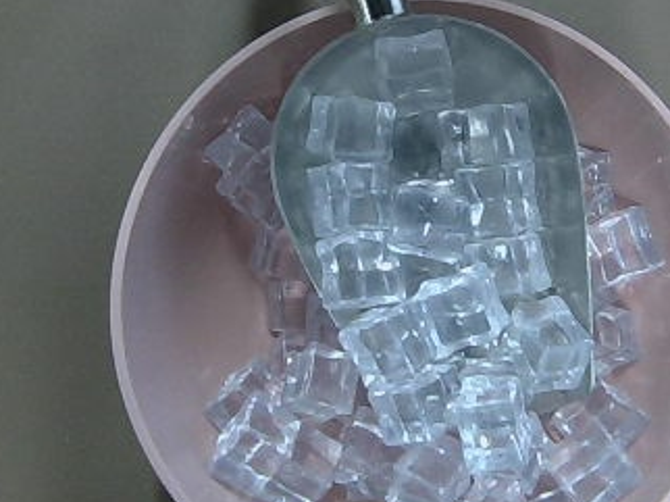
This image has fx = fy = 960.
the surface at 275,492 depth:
33.8 cm
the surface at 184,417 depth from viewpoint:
33.6 cm
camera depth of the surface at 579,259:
31.0 cm
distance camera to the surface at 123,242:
31.0 cm
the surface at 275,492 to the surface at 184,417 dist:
4.1 cm
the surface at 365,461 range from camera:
34.2 cm
